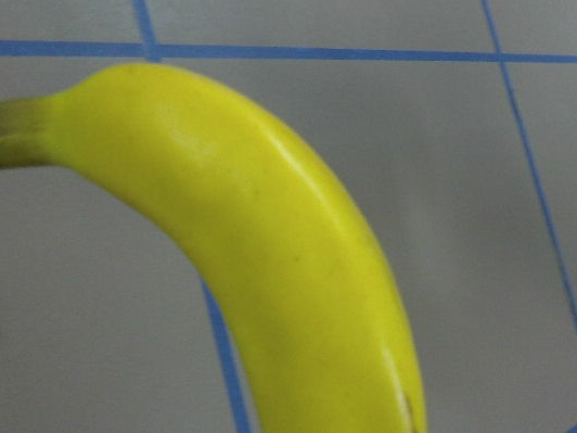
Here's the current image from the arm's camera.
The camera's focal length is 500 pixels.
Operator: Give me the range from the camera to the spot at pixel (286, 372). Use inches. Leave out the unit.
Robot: 4.0
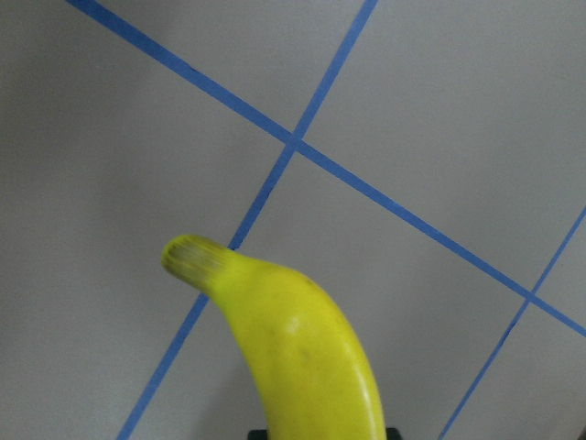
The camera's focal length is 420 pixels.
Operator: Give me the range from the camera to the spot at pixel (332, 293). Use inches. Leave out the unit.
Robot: 16.3
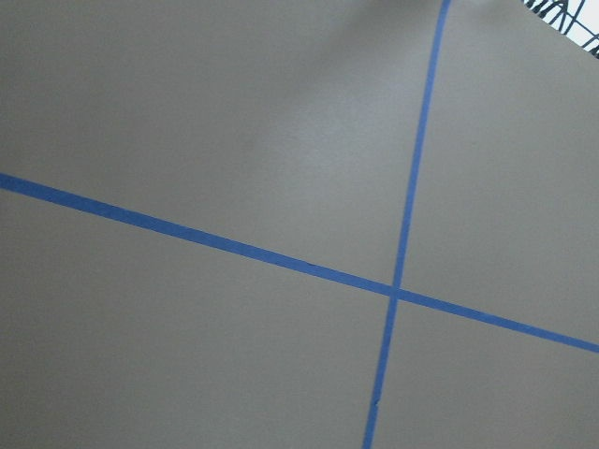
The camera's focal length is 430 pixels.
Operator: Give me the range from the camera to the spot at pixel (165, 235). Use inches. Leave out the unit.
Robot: 13.2
